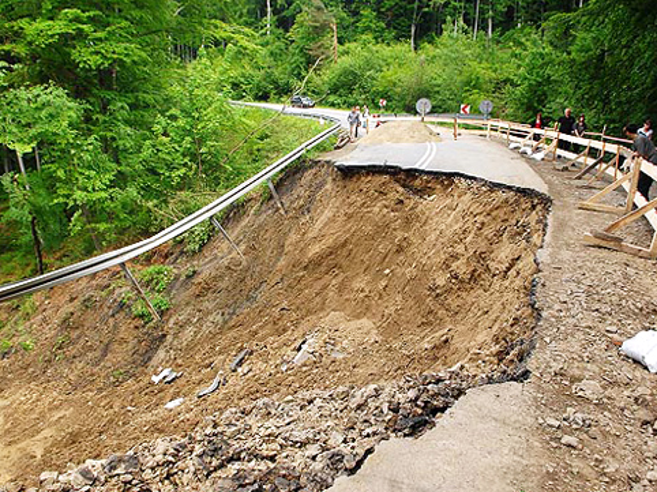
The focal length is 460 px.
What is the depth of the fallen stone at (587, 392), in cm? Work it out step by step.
Opposite edges: (573, 385), (603, 396)
Actual size: about 28.4 cm
Size in pixels = sqrt((603 - 573)^2 + (396 - 385)^2) = 32 px
Distance from the camera = focal length * actual size / size in pixels = 460 * 28.4 / 32 = 408.2 cm
